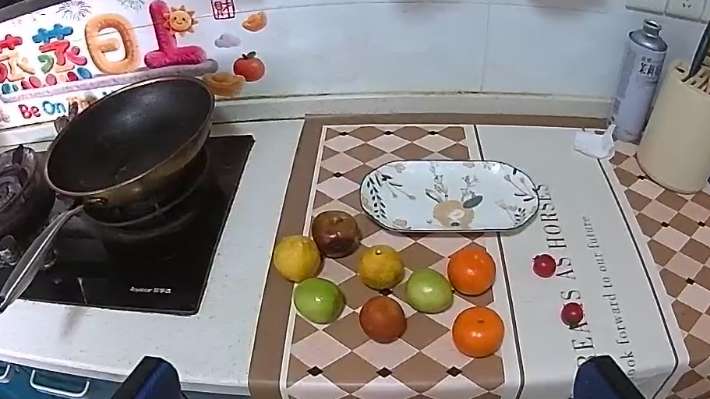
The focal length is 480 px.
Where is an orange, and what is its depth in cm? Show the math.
Location: (478, 328)
Edges: (478, 307), (478, 357)
Span in the image = 357 - 307 = 50 px
Real span ≈ 6.2 cm
Depth = focal length · real span / span in the image = 480 · 6.2 / 50 = 59.5 cm
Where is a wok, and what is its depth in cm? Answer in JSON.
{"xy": [128, 149], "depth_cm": 78.5}
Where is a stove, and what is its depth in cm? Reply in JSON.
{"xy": [153, 265], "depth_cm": 68.2}
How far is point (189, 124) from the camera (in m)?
0.76
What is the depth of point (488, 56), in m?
0.86
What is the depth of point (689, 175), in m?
0.73
